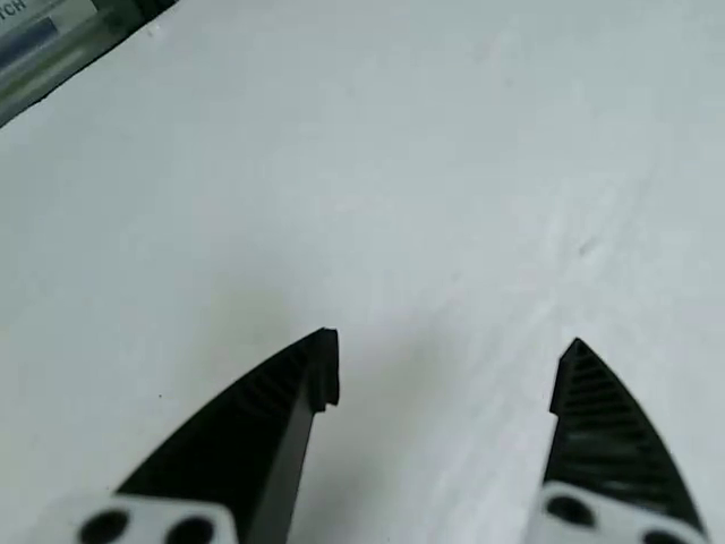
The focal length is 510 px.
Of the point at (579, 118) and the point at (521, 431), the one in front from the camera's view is the point at (521, 431).
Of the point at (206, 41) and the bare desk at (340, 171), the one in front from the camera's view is the bare desk at (340, 171).
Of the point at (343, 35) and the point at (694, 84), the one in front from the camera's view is the point at (694, 84).
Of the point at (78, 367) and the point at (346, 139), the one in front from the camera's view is the point at (78, 367).
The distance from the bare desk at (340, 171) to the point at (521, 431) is 14.1 cm.
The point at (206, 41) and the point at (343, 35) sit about 8.7 cm from each other.
